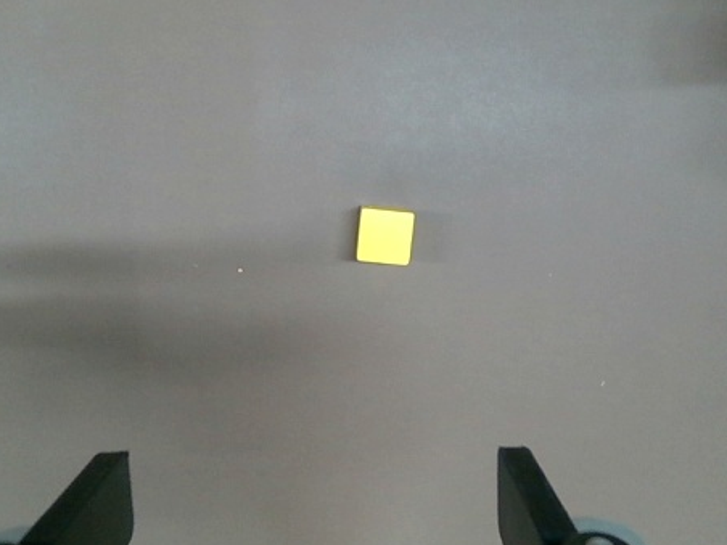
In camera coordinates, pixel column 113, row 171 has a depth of 61.0 centimetres.
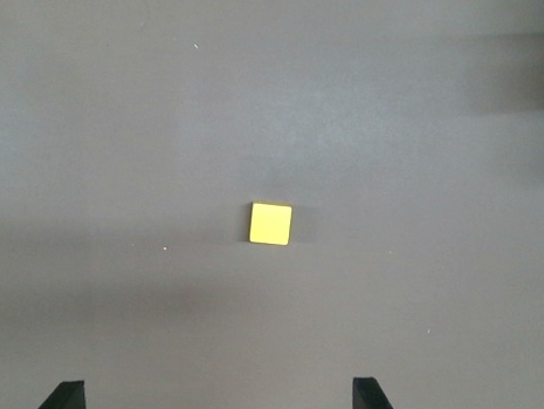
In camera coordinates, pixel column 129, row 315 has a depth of 62.5 centimetres.
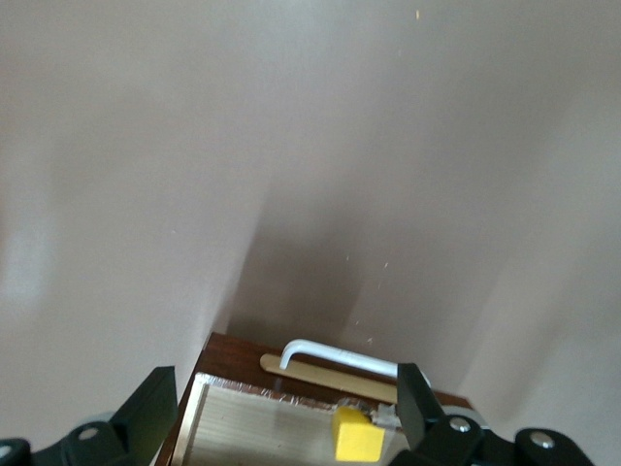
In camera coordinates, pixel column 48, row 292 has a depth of 51.2 centimetres.
